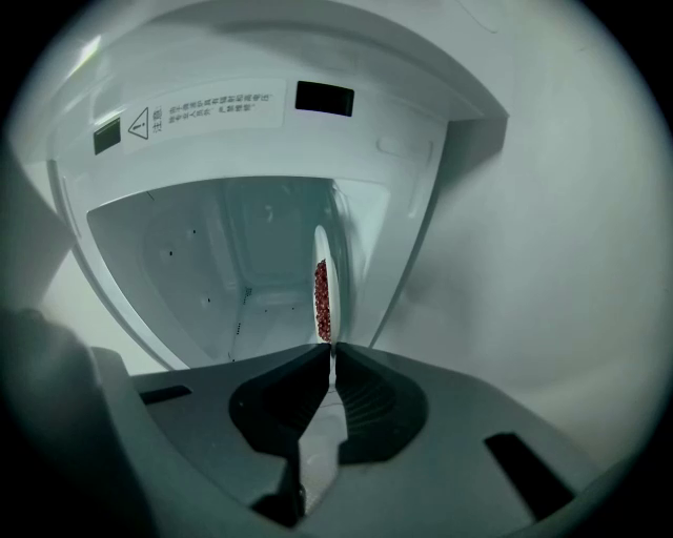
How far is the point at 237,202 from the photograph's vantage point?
26.5 cm

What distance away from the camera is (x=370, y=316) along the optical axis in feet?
0.434

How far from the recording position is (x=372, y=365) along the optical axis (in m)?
0.073

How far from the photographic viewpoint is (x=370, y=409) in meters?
0.068

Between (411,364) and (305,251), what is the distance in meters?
0.307

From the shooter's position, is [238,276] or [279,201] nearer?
[279,201]

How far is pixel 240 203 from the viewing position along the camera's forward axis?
0.876 ft

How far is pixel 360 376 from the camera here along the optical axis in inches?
3.03

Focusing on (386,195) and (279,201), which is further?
(279,201)

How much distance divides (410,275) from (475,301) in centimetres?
5.4

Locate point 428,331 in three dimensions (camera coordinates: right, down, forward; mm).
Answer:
(67, 47, 101)

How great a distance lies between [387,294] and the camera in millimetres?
117

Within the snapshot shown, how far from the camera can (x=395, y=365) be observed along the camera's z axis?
0.231 ft

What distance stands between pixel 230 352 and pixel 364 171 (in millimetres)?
343

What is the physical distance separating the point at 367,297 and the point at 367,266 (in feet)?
0.096

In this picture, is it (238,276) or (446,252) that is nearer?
(446,252)

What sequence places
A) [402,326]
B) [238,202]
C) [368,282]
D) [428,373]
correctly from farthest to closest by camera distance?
[238,202]
[402,326]
[368,282]
[428,373]

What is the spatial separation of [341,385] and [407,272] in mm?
98

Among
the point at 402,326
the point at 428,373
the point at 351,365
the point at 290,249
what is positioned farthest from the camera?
the point at 290,249

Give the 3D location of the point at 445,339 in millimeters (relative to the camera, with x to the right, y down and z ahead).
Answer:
(71, 48, 87)

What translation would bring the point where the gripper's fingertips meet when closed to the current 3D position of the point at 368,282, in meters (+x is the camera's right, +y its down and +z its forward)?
(0.029, -0.043, 0.002)

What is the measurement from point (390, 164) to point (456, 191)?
44 millimetres

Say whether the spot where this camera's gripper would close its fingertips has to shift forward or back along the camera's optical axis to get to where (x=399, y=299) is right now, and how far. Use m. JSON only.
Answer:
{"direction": "forward", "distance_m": 0.027}

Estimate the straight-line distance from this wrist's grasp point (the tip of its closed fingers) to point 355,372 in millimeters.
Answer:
33

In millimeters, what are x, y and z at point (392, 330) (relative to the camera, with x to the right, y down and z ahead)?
(54, 61, 143)

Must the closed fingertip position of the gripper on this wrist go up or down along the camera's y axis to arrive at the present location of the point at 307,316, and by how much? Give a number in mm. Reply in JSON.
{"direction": "down", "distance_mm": 60}

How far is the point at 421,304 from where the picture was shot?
10.8cm
